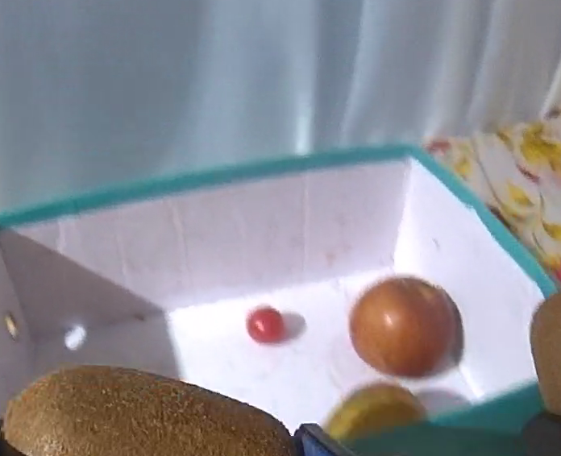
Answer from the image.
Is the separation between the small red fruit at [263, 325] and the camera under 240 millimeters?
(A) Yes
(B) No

(B) No

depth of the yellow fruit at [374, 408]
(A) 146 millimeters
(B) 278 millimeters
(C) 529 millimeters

(B) 278 millimeters

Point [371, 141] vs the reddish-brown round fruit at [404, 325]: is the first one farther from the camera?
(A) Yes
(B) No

(A) Yes

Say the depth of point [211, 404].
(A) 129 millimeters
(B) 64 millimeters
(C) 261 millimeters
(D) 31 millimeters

(A) 129 millimeters

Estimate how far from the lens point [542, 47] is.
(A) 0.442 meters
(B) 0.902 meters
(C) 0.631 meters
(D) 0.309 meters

(C) 0.631 meters

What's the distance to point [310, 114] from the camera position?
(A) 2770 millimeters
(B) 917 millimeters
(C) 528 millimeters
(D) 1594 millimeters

(C) 528 millimeters

